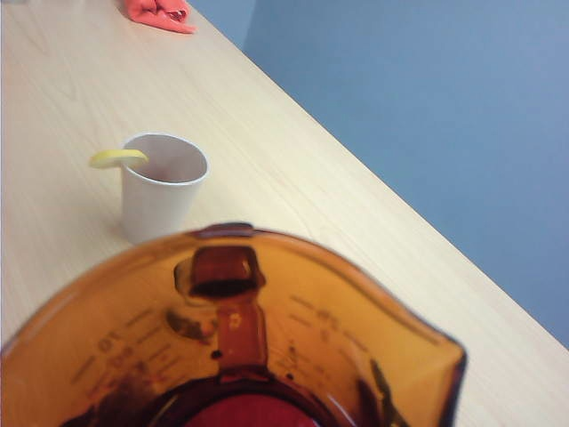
In this picture, how far from the camera is point x=36, y=274 (m)? 0.335 m.
delta depth point x=18, y=93 vs point x=6, y=284 (m)? 0.174 m.
Where along the depth axis is point x=43, y=54, counting from the camera (m)? 0.577 m.
